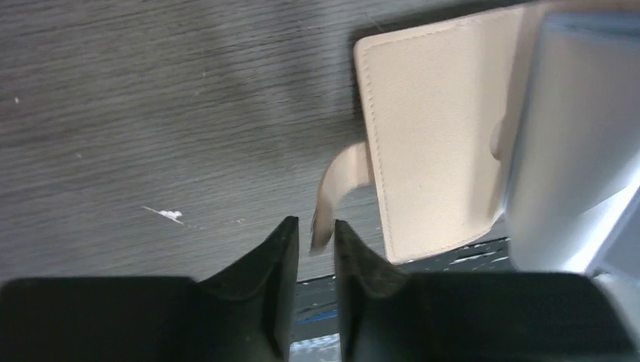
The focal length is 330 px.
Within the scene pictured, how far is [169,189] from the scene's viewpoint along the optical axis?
0.169 meters

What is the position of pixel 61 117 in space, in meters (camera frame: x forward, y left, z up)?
(0.133, 0.107, 0.027)

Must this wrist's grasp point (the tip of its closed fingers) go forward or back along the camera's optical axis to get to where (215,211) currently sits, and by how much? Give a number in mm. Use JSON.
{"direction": "forward", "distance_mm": 36}

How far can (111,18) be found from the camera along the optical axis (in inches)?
4.42

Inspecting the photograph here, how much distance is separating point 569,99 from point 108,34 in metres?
0.187

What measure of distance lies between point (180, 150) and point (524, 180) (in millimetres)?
182

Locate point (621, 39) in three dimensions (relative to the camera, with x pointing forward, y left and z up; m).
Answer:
(0.118, -0.110, 0.052)

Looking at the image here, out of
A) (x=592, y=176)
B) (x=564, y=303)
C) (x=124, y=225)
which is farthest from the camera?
(x=124, y=225)

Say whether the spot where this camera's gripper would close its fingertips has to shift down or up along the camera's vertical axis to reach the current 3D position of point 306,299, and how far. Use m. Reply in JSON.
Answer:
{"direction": "down", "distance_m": 0.079}

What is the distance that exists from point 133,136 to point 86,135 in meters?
0.019

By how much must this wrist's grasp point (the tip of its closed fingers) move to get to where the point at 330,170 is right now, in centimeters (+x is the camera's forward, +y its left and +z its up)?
(2.1, -0.8, 2.5)

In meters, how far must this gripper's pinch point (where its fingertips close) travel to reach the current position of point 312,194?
0.041

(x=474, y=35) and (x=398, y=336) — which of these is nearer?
(x=398, y=336)

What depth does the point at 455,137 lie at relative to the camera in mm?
169

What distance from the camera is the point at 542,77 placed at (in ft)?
0.482

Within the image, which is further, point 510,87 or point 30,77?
point 510,87

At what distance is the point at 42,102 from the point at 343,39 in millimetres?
122

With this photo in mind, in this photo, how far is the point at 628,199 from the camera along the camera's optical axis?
13.9cm

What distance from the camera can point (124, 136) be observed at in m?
0.144

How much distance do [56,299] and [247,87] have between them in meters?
0.118

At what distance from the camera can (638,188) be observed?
0.136 m

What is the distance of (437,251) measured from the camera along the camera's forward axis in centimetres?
24.9

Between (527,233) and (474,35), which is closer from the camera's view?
(474,35)

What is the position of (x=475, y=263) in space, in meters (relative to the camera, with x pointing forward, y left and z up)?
(0.277, -0.133, -0.069)

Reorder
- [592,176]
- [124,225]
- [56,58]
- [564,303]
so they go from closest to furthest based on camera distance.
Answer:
[564,303] < [56,58] < [592,176] < [124,225]

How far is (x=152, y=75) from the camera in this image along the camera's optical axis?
0.419ft

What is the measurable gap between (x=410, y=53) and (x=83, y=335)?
0.462ft
